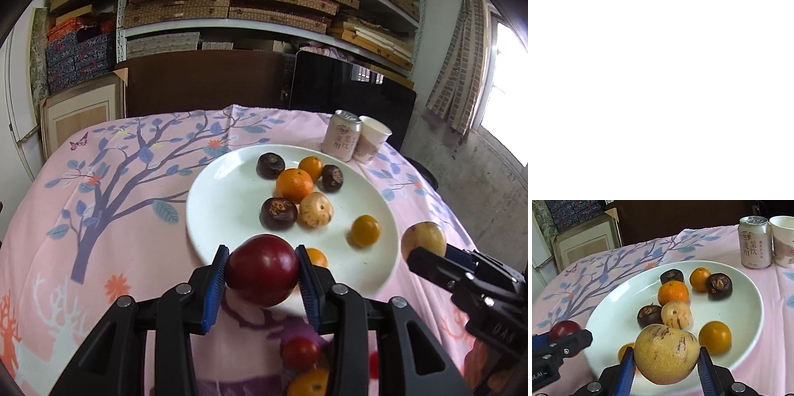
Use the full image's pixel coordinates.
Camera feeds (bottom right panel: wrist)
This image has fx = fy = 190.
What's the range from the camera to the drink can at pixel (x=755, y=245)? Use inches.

That's 11.6 inches.

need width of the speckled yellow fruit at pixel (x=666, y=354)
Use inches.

About 1.5 inches, judging by the image.

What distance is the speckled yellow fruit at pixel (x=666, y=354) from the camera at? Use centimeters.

Somewhere near 10.3 centimeters.

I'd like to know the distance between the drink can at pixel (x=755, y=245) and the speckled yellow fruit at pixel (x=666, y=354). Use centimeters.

Estimated: 28.1 centimeters.

